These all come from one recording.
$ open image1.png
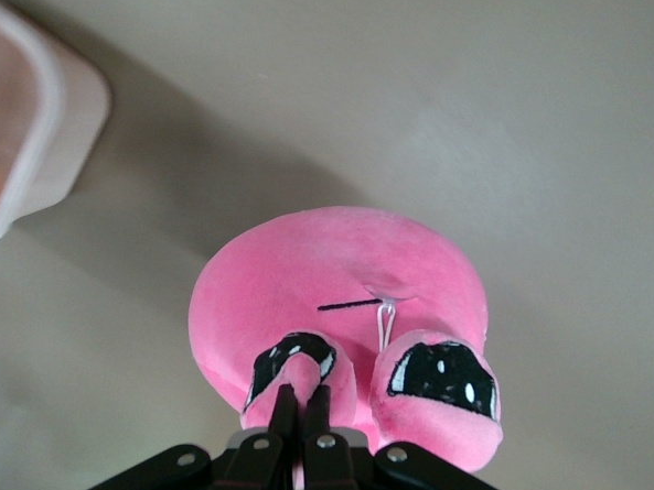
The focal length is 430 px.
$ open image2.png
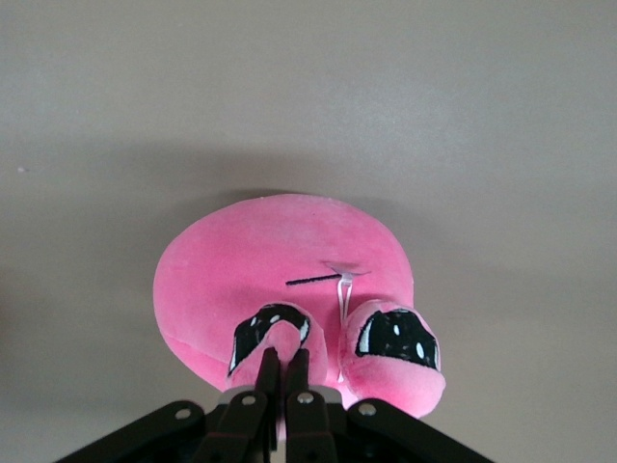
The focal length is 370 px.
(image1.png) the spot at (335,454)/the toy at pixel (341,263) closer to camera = The spot at (335,454).
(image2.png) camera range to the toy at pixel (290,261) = 219 millimetres.
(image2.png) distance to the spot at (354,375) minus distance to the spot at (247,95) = -156 millimetres.
